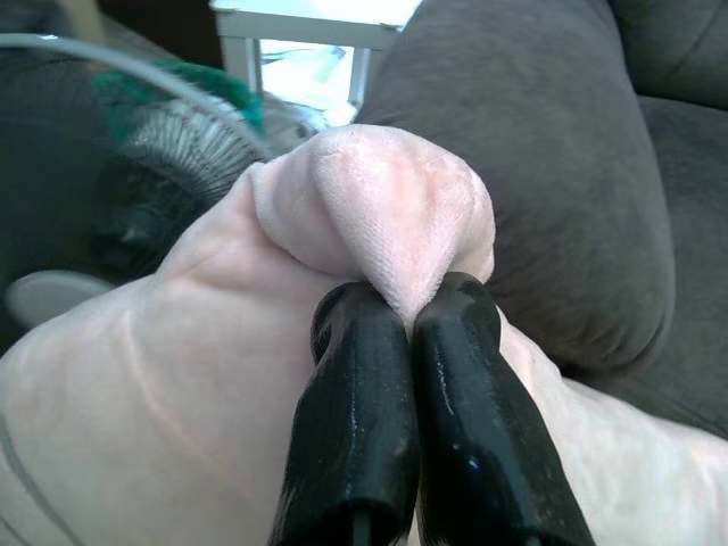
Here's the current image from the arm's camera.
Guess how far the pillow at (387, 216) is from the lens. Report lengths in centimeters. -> Roughly 8.6 centimeters
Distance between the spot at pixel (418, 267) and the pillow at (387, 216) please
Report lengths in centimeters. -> Roughly 1.2 centimeters
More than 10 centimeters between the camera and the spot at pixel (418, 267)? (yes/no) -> No
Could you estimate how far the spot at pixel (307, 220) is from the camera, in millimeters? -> Roughly 99 millimeters
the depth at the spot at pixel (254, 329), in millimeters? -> Roughly 119 millimeters
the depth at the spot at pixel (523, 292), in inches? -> Roughly 10.7 inches
